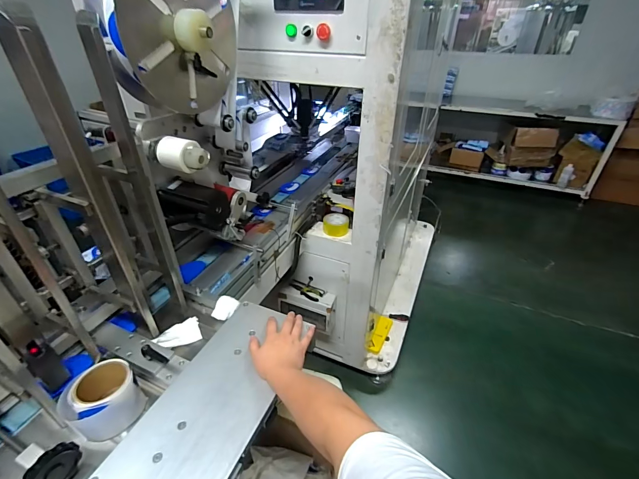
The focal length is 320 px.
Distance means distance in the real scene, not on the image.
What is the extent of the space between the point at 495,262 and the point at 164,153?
2133 mm

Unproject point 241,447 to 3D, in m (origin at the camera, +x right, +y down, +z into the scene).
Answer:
(-0.116, 0.312, 0.484)

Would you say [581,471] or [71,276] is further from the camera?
[581,471]

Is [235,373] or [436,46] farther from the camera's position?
[436,46]

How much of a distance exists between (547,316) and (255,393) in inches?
74.25

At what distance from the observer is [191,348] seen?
2.267 ft

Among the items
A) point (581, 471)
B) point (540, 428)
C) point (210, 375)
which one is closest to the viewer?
point (210, 375)

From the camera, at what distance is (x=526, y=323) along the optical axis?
1.864 m

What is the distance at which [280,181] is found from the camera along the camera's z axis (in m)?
1.380

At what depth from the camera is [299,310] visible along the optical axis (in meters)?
1.350

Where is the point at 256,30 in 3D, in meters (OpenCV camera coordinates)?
(-0.181, -0.595, 0.920)

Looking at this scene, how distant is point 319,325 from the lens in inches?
52.20

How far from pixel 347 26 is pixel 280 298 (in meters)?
0.975

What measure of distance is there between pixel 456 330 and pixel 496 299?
379mm

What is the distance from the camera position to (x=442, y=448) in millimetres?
1348

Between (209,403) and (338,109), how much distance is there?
213.8cm

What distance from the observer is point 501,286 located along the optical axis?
198.7 cm

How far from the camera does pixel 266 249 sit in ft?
3.280

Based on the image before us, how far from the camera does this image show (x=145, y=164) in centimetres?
77.7

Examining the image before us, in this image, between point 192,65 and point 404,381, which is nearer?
point 192,65

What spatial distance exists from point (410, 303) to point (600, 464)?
0.938m

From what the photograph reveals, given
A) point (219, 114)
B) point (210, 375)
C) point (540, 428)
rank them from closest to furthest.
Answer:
point (210, 375) < point (219, 114) < point (540, 428)

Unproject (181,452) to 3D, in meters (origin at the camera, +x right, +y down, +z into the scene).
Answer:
(-0.207, 0.318, 0.483)
